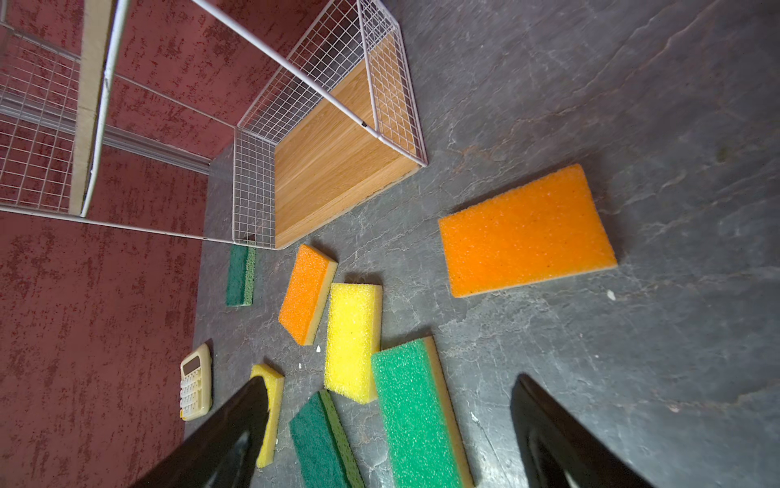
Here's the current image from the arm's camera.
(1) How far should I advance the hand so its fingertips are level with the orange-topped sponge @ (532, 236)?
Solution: About 12.1 centimetres, forward only.
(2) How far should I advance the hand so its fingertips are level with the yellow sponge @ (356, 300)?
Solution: About 18.6 centimetres, forward only.
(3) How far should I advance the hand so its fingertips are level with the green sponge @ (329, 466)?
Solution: About 10.2 centimetres, forward only.
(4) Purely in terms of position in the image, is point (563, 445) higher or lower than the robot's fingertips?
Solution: Point (563, 445) is lower in the image.
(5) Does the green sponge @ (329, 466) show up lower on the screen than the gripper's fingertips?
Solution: Yes.
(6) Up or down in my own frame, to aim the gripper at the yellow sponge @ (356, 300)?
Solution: You'd move down.
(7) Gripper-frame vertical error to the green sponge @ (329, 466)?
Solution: Moving 26.0 centimetres down aligns it.
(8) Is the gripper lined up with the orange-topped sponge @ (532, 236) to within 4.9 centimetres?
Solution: no
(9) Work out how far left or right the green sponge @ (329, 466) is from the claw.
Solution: Approximately 6.0 centimetres left.
